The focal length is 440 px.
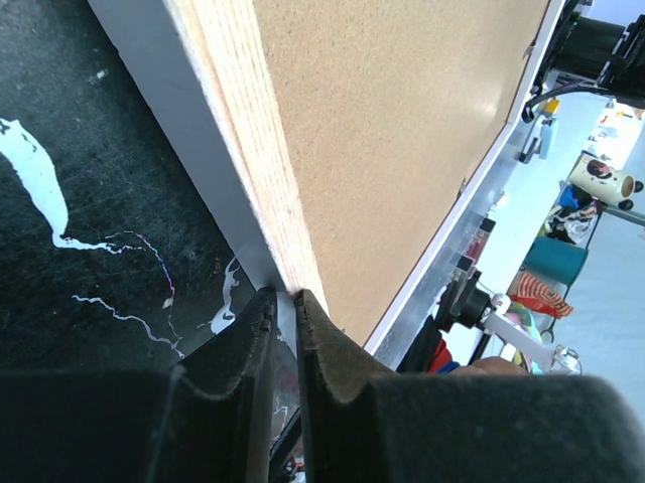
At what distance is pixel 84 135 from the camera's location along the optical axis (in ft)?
0.241

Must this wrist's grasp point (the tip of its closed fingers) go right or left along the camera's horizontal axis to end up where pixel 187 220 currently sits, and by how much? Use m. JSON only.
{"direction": "left", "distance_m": 0.021}

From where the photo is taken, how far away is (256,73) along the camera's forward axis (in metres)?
0.079

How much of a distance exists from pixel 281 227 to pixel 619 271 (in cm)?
320.0

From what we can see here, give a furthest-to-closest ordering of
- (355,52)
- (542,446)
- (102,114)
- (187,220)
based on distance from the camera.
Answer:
(355,52) → (187,220) → (102,114) → (542,446)

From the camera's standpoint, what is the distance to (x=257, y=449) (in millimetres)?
87

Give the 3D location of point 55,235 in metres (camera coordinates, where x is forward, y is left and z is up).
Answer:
(0.077, 0.050, 0.001)

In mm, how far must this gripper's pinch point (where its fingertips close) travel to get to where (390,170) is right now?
100

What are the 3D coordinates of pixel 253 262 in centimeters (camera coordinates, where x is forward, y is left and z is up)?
(12.4, 2.0, -0.6)

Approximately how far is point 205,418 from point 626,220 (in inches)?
131.74

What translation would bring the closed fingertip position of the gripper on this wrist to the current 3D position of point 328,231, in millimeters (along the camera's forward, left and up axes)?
(34, -16, 23)

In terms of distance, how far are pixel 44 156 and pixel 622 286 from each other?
3.250 metres

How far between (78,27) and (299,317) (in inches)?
3.23

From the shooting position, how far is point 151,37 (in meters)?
0.064

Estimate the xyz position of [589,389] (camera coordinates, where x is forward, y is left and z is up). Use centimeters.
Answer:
(3.5, -2.0, -1.1)

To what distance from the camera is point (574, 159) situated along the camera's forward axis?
104.71 inches

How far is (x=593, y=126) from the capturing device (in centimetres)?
269.5

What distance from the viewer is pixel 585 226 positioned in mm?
2762

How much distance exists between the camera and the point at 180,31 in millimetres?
62

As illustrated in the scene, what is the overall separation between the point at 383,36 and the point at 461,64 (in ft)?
0.369

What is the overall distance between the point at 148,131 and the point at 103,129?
0.034ft

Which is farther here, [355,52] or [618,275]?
[618,275]

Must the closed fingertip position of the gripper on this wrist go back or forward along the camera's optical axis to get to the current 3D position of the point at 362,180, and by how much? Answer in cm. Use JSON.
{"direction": "forward", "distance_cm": 4.2}

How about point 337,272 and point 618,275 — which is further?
point 618,275

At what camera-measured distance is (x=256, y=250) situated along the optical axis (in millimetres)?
115

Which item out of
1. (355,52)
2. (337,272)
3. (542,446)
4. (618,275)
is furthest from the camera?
(618,275)

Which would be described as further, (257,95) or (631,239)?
(631,239)
